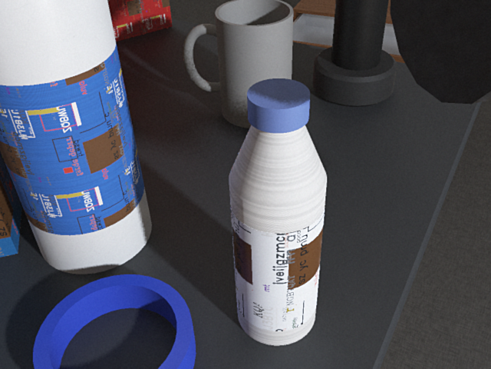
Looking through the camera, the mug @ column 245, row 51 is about 47.8 centimeters away.
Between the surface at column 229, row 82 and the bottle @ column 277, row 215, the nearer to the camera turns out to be the bottle @ column 277, row 215.
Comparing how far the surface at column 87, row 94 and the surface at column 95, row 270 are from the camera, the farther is the surface at column 95, row 270.
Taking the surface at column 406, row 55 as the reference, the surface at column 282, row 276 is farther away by 9.4 centimeters.
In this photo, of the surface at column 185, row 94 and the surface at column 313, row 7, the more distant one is the surface at column 313, row 7.
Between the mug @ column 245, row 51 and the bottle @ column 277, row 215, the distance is 25.7 centimeters.
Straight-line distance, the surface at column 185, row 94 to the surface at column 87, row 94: 29.0 centimeters.
